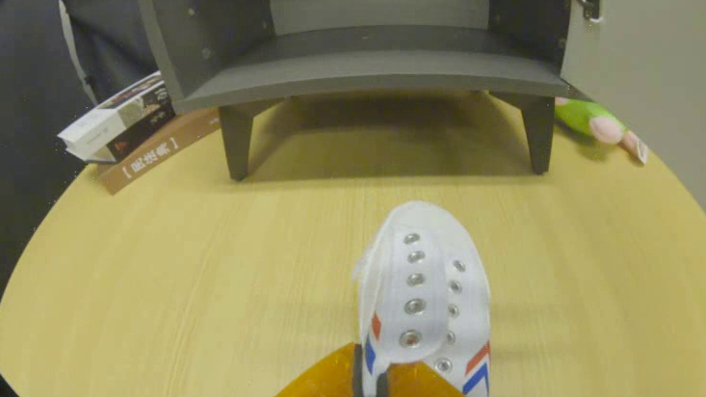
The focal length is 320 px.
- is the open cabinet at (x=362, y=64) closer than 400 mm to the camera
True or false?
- true
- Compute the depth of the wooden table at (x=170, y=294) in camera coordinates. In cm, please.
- 21.0 cm
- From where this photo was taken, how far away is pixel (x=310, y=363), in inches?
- 6.2 in
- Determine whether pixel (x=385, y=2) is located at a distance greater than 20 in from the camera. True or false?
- false
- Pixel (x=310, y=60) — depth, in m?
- 0.254 m
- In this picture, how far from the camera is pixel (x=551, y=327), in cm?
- 15.1 cm
